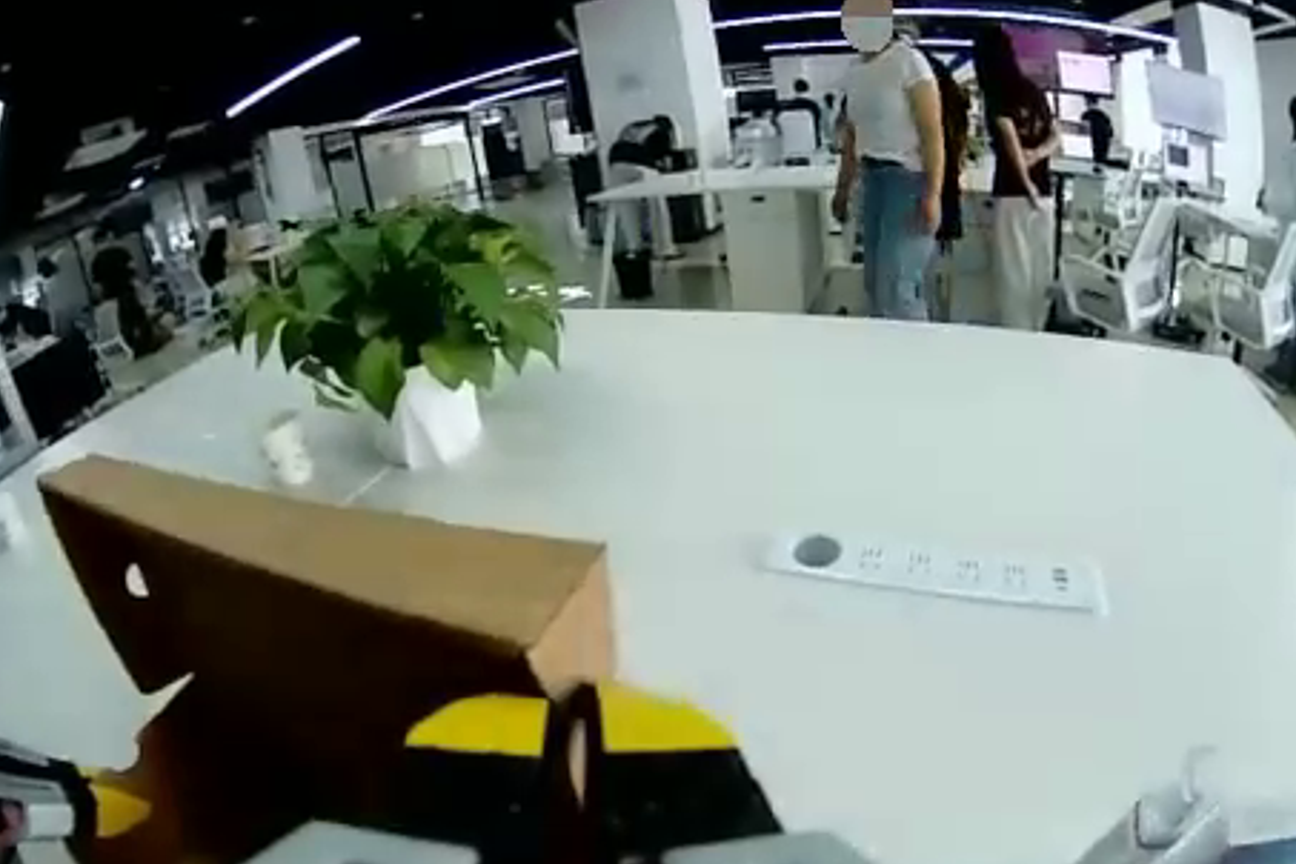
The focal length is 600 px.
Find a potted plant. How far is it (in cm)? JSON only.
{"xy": [401, 310], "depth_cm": 58.8}
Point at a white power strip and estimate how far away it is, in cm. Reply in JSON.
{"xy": [1068, 585], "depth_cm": 33.4}
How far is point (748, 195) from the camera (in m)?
3.008
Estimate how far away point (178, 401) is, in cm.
116.6
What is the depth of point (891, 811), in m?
0.241
